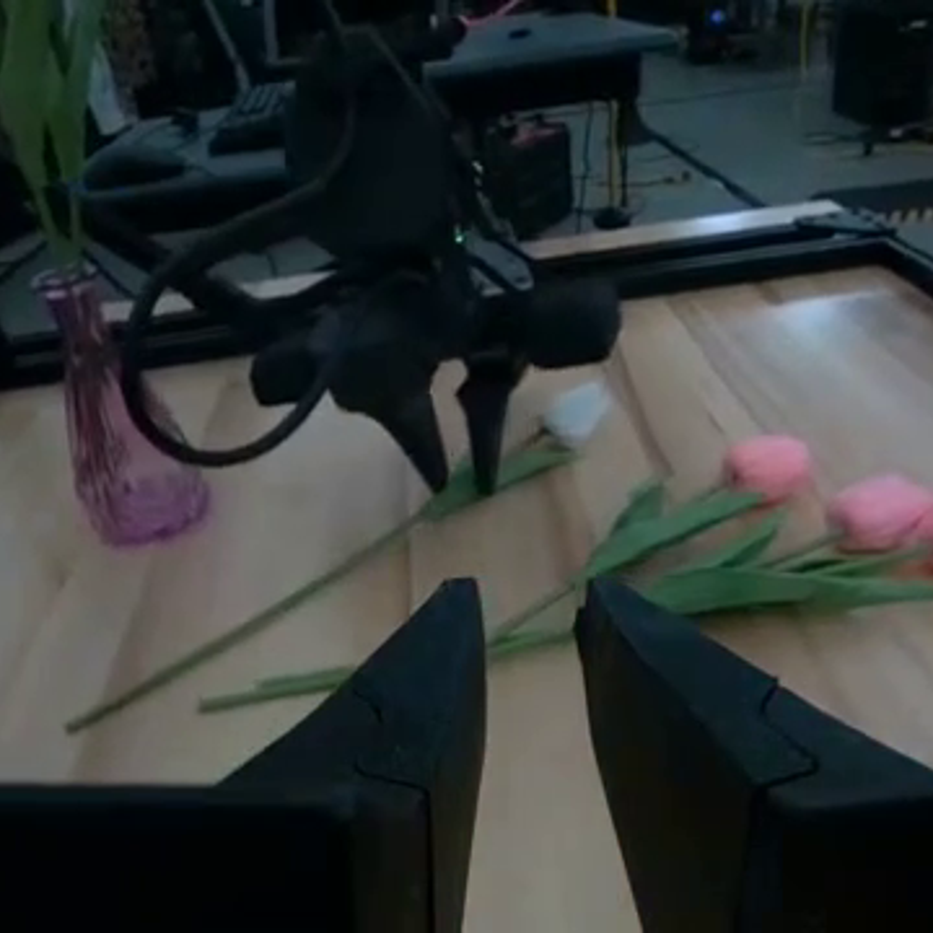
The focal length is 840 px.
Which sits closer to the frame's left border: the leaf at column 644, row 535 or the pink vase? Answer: the pink vase
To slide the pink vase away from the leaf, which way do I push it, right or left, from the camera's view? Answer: left
